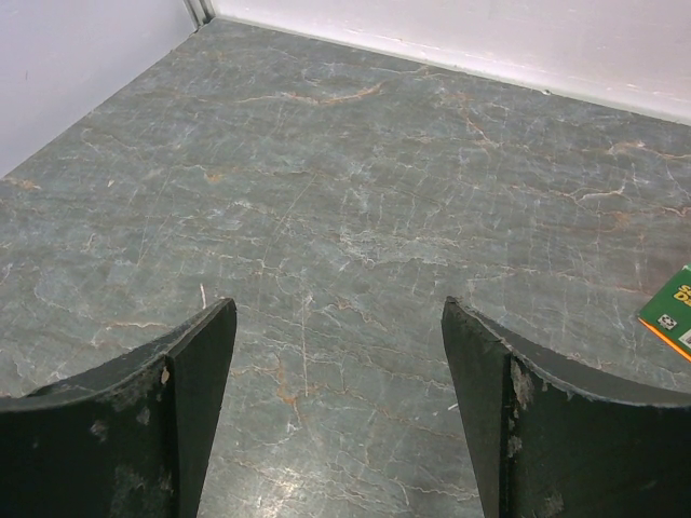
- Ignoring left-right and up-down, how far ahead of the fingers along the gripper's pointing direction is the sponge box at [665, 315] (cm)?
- It's 6.3 centimeters.
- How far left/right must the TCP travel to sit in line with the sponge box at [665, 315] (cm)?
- Roughly 21.6 centimeters right for the sponge box at [665, 315].
